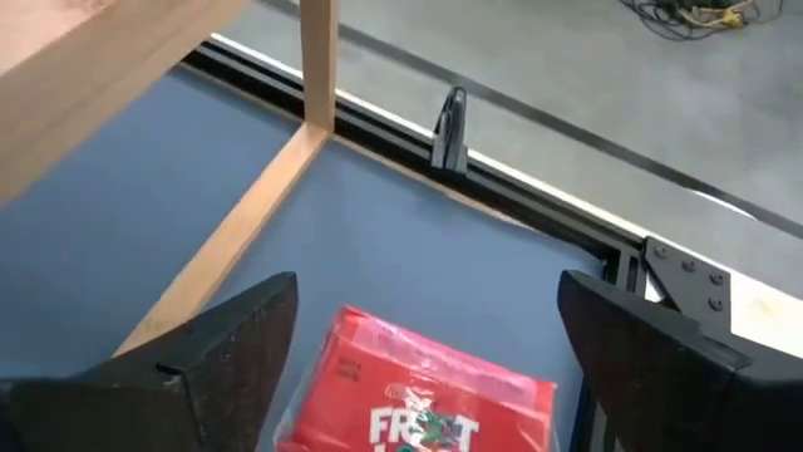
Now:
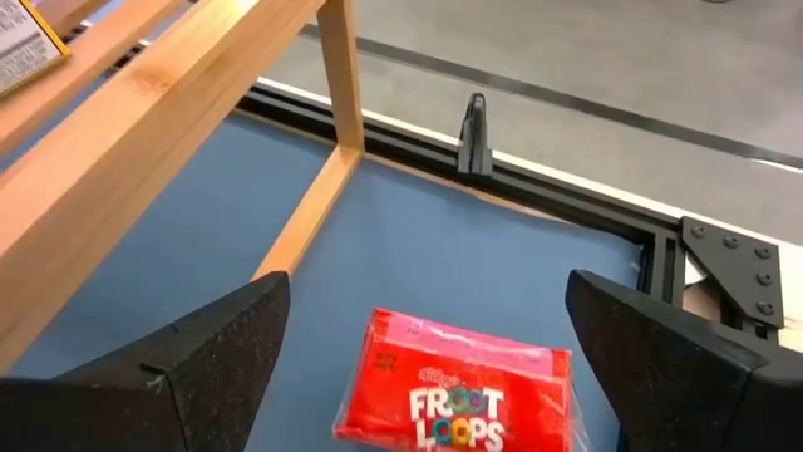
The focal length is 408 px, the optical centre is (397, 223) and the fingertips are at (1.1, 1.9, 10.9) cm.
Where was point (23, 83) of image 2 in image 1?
out of view
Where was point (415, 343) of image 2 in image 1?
[386, 352]
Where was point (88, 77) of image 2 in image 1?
out of view
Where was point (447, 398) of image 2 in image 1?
[414, 421]
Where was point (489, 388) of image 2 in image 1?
[464, 416]
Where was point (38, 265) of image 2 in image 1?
out of view
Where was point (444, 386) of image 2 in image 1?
[413, 407]
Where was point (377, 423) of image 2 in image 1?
[327, 442]
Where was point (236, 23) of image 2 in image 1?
out of view
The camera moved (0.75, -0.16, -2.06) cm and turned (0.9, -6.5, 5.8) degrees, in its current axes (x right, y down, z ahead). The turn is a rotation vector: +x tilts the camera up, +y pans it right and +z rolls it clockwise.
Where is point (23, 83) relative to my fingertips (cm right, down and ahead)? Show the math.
Same point in image 1: out of view, so can't triangulate
Depth ~ 12.3 cm
Right of the camera = (x - centre x) * depth / focal length = (23 - 397) * 12.3 / 408 = -11.3 cm
Down from the camera = (y - centre y) * depth / focal length = (83 - 223) * 12.3 / 408 = -4.2 cm
From the fingertips = (right, down, depth) - fingertips = (-11.3, -4.2, 12.3) - (1.1, 1.9, 10.9) = (-12.4, -6.1, 1.4) cm
If I closed now, would that point be between the fingertips? no
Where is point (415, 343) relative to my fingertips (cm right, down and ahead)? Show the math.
Same point in image 1: (386, 352)
Lens distortion: small
With the camera's turn undone = (386, 352) rotated by (-0.9, 6.5, -5.8) degrees = (446, 358)
Parallax in x = 446 - 415 = 31 px
Pixels from centre = 446 - 397 = 49 px
Depth = (focal length * move right - pixels from centre * move ahead) / parallax = (408 * 0.75 - 49 * (-2.06)) / 31 = (306 - (-100.94)) / 31 = 406.94 / 31 = 13.1 cm
Right of the camera = (x - centre x) * depth / focal length = (415 - 397) * 13.1 / 408 = 0.6 cm
Down from the camera = (y - centre y) * depth / focal length = (343 - 223) * 13.1 / 408 = 3.9 cm
From the fingertips = (right, down, depth) - fingertips = (0.6, 3.9, 13.1) - (1.1, 1.9, 10.9) = (-0.5, 2.0, 2.2) cm
If I closed now, would that point be between the fingertips? no
